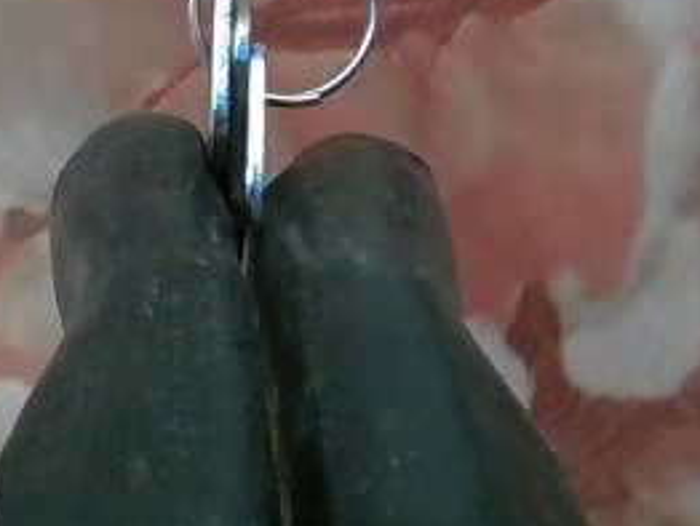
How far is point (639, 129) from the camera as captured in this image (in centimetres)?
14.9

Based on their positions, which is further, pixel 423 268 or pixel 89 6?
pixel 89 6

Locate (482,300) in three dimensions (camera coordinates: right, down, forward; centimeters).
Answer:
(2.0, 0.5, 17.4)

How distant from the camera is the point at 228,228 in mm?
89

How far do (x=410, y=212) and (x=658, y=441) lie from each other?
97mm

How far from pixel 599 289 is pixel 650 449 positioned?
0.087ft

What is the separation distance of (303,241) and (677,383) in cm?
9.7

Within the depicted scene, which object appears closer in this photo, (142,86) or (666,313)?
(666,313)

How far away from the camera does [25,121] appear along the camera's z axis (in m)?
0.20

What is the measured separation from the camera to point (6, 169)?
0.21 m

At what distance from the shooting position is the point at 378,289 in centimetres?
7.6

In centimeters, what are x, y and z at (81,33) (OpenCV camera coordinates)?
(-4.8, -4.1, 18.7)

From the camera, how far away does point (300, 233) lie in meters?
0.08

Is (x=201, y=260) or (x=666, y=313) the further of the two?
(x=666, y=313)

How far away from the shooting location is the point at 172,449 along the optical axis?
0.203 ft

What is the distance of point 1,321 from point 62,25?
0.08 meters

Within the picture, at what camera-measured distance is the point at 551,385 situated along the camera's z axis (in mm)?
176

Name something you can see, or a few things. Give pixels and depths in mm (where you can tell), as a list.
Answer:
- keys (241, 57): 106 mm
- silver key ring (287, 9)
